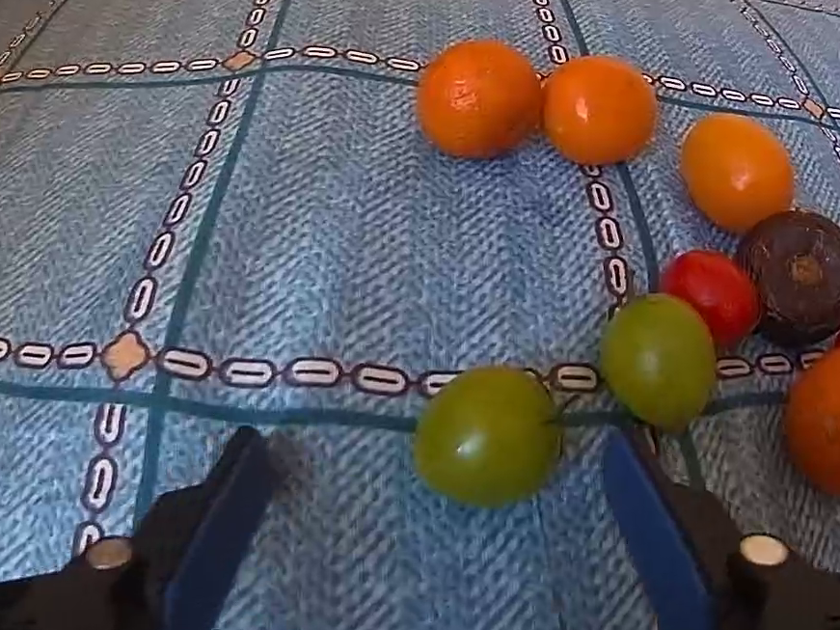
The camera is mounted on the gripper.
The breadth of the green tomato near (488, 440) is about 2.7 centimetres.
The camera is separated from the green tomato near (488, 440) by 10.5 centimetres.
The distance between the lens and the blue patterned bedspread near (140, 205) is 16.1 centimetres.
